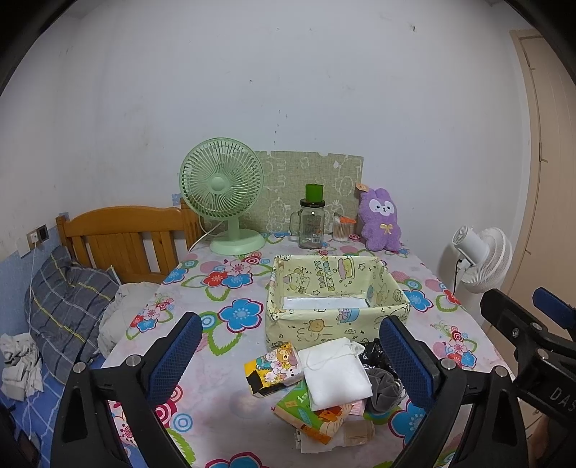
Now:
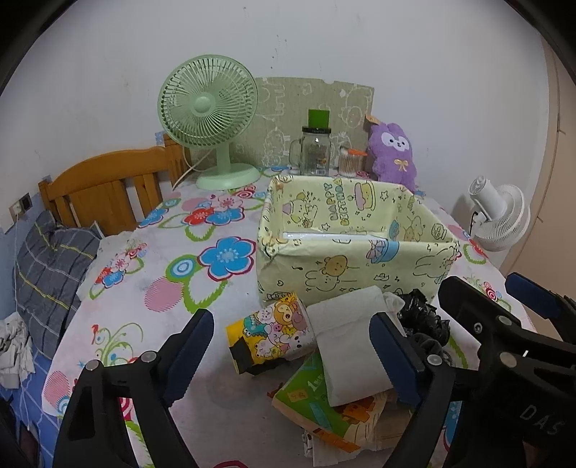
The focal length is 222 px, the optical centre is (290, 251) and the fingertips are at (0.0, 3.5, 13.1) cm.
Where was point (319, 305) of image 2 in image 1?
[306, 350]
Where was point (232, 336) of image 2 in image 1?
[248, 369]
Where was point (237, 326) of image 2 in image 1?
[251, 363]
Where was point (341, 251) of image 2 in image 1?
[319, 317]
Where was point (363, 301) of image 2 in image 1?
[335, 348]
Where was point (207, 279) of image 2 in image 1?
[226, 331]
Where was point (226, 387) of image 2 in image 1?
[243, 404]
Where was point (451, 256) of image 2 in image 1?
[404, 314]
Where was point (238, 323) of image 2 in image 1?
[252, 362]
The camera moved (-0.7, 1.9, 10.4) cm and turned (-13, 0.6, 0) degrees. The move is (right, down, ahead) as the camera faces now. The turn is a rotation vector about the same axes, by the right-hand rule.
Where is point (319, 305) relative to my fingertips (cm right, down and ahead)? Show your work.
In image 1: (306, 350)
Lens distortion: small
Without the rotation = (306, 350) rotated by (13, -0.6, 0) degrees = (303, 294)
Shift in x = 303 − 319 = -16 px
Pixels from centre = 303 − 290 = 13 px
Depth = (focal length × move right − pixels from centre × move ahead) / shift = (222 × (-0.7) − 13 × 10.4) / (-16) = (-155.4 − 135.2) / (-16) = -290.6 / (-16) = 18.2 cm
Right of the camera = (x − centre x) × depth / focal length = (319 − 290) × 18.2 / 222 = 2.4 cm
Down from the camera = (y − centre y) × depth / focal length = (305 − 251) × 18.2 / 222 = 4.4 cm
From the fingertips = (right, down, depth) − fingertips = (2.4, 4.4, 18.2) − (0.0, 3.5, 13.1) = (2.4, 0.9, 5.1) cm
If I closed now, would that point be between the fingertips? no
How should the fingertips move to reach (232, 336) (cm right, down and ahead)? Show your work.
In image 1: (248, 369)
Lens distortion: too large to triangulate
Estimated depth ≈ 18.3 cm
Right of the camera ≈ -5.1 cm
Down from the camera ≈ 7.5 cm
From the fingertips = (right, down, depth) − fingertips = (-5.1, 7.5, 18.3) − (0.0, 3.5, 13.1) = (-5.1, 4.0, 5.2) cm
If I closed now, would that point be between the fingertips? no
